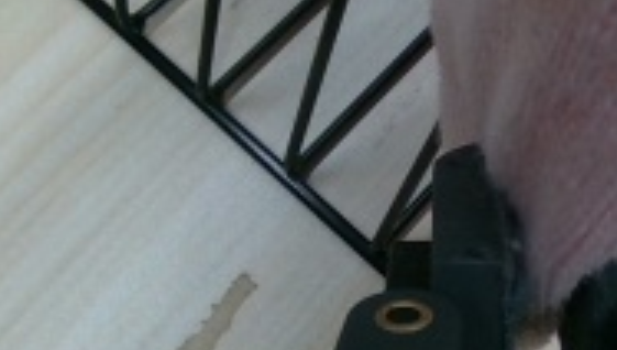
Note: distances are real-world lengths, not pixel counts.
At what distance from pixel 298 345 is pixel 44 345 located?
64 mm

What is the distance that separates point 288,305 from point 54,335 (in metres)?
0.06

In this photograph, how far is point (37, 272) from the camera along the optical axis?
0.20 meters

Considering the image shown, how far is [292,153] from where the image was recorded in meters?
0.19

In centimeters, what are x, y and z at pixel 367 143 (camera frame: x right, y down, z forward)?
(1.7, -0.9, 19.9)

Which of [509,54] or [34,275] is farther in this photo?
[34,275]

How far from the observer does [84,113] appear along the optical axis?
213 millimetres

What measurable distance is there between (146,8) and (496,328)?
165 millimetres

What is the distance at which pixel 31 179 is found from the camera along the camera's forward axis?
0.21 metres

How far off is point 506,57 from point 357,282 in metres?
0.12

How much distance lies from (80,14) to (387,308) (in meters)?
0.17

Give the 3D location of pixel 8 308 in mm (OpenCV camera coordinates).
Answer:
(-75, 34, 204)

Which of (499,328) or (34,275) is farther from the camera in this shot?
(34,275)

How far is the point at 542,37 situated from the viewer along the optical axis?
7.6cm

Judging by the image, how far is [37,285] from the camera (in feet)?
0.67

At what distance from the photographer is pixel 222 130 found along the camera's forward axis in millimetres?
206

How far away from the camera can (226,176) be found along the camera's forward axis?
0.666 ft

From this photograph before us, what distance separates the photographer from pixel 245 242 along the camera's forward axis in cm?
19.8

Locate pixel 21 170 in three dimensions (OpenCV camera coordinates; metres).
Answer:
(-0.075, -0.002, 0.212)

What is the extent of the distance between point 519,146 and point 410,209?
0.11 metres
